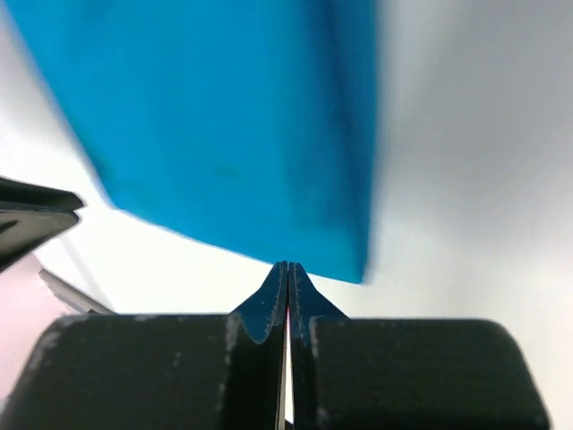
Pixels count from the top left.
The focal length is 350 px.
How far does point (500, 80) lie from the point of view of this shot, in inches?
The camera is 5.1 in from point (500, 80).

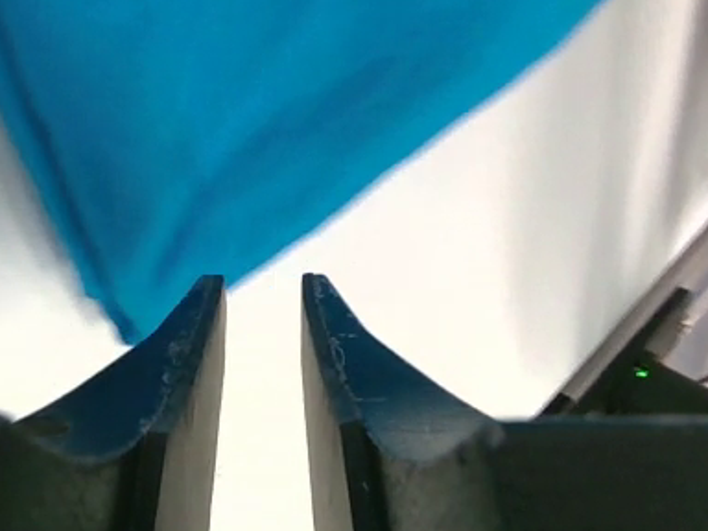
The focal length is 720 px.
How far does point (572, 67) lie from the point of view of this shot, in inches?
The camera is 12.3 in from point (572, 67).

